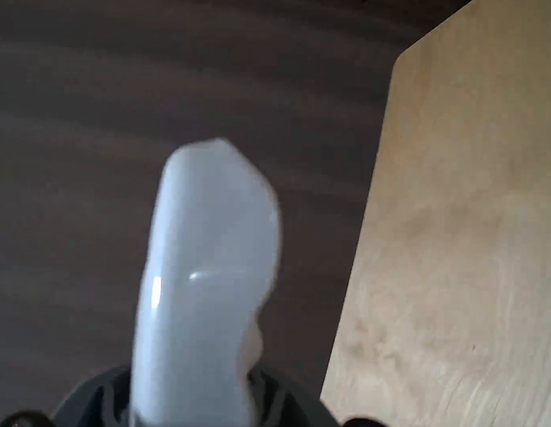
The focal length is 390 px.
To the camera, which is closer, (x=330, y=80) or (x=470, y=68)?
(x=470, y=68)

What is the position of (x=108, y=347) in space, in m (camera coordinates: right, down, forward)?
(-0.478, 0.390, 1.041)

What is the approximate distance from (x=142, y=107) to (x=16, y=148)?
1.256 ft

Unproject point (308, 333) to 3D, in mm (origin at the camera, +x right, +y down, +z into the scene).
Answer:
(103, 344, 1128)

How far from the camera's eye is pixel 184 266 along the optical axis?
77 mm

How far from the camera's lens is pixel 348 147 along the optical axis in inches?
43.96

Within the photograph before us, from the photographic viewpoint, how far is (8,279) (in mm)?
992

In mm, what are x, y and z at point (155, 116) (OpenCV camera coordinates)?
(-315, -268, 1026)

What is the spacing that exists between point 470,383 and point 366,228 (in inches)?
9.23

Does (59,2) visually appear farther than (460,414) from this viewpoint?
Yes

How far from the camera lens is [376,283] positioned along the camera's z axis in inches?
16.68

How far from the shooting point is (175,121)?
1035mm

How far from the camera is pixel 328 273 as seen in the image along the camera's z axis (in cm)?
113.1

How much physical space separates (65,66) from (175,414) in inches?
45.43

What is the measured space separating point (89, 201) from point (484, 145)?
97.4 cm

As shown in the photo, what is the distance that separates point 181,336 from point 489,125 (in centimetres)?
30.9

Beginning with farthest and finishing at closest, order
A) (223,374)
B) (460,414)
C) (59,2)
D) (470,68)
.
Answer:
(59,2)
(470,68)
(460,414)
(223,374)

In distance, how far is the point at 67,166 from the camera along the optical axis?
0.997 metres

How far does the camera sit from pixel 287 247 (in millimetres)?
1107

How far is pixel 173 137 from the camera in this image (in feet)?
3.400

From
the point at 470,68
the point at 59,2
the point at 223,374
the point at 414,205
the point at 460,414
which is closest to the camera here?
the point at 223,374

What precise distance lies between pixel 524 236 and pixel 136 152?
37.61 inches

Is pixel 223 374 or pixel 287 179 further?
pixel 287 179
